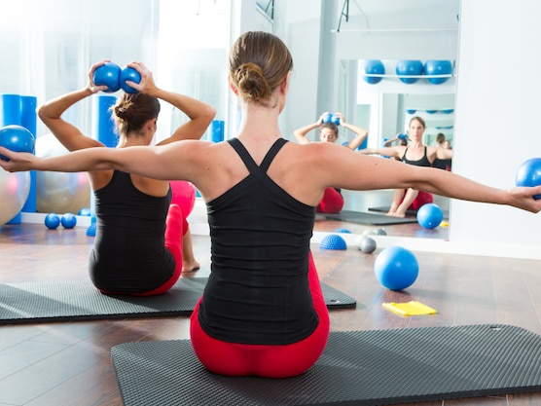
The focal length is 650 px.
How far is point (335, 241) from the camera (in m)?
5.125
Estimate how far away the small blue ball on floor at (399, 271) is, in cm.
358.2
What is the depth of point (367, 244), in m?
4.988
